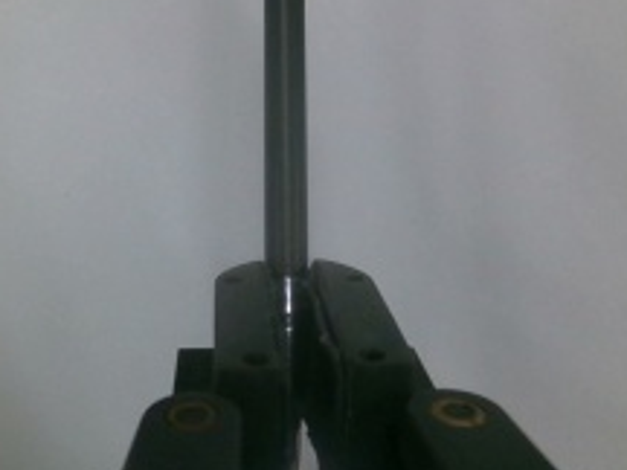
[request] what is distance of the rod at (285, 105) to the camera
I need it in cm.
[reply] approx. 9 cm
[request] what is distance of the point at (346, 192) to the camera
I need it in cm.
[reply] approx. 18 cm
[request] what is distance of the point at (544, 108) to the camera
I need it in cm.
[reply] approx. 18 cm
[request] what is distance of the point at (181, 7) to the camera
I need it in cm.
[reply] approx. 19 cm
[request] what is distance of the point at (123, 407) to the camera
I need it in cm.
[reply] approx. 16 cm
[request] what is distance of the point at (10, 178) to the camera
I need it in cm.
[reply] approx. 18 cm
